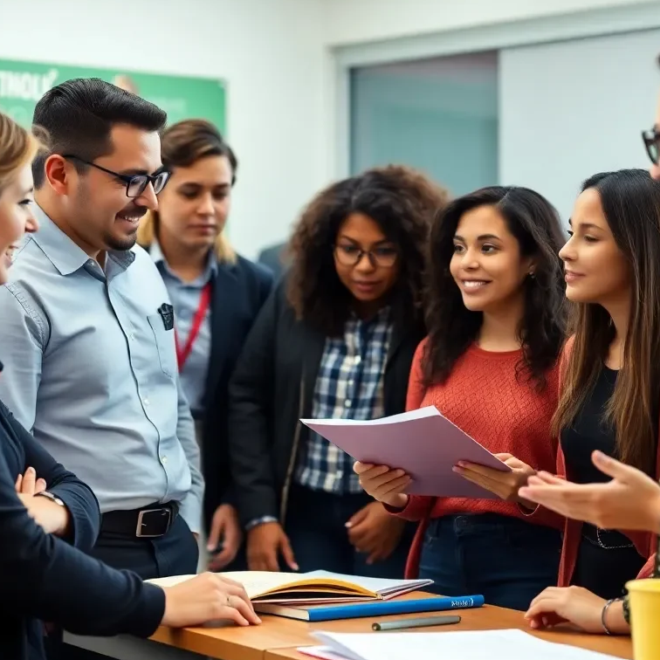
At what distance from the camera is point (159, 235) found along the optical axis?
12.5 feet

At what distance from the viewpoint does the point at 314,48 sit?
22.5ft

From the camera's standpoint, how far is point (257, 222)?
6.55m

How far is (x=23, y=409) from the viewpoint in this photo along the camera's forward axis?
2600mm

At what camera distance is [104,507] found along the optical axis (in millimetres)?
2705

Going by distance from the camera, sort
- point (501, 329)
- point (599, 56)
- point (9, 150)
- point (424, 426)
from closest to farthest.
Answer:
point (9, 150), point (424, 426), point (501, 329), point (599, 56)

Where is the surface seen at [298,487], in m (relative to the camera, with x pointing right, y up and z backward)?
(-0.08, -0.39, -3.54)

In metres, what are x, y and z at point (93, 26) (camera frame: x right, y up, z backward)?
(-0.99, 1.27, -6.03)

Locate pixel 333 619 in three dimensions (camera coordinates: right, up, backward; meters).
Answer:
(0.00, -0.46, -2.28)

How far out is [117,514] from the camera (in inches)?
108

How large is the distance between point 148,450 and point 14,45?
3450mm

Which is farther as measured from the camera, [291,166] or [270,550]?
[291,166]

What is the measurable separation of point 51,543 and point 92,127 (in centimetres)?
119

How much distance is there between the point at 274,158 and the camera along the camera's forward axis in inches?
263

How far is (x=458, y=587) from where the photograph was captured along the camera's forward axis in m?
2.92

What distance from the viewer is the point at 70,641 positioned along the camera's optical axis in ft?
8.44

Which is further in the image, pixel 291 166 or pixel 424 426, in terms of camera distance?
pixel 291 166

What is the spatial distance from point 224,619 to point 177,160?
5.99 feet

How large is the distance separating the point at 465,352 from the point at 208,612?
3.86ft

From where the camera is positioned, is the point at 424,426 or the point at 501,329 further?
the point at 501,329

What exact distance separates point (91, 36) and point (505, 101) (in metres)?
1.78

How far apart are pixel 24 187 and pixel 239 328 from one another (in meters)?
1.85

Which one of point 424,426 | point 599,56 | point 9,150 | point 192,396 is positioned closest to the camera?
point 9,150
